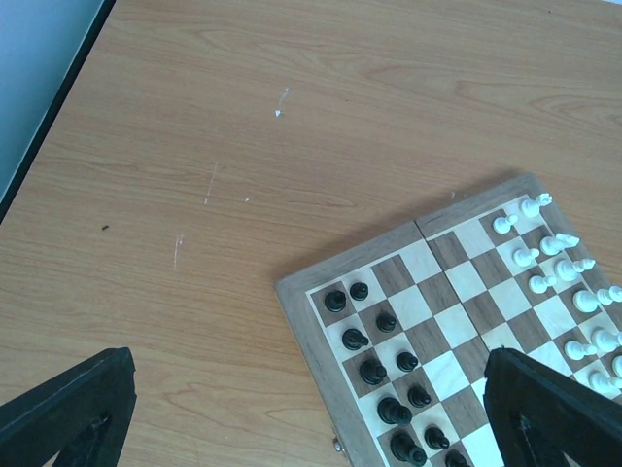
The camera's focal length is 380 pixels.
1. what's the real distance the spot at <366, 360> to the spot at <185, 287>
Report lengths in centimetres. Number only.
17.1
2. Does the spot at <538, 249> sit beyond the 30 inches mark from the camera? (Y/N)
N
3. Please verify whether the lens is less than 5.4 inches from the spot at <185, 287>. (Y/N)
N
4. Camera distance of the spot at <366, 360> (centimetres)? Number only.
30.7
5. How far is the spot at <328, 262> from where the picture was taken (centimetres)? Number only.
33.5
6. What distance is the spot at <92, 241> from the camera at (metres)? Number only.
0.348
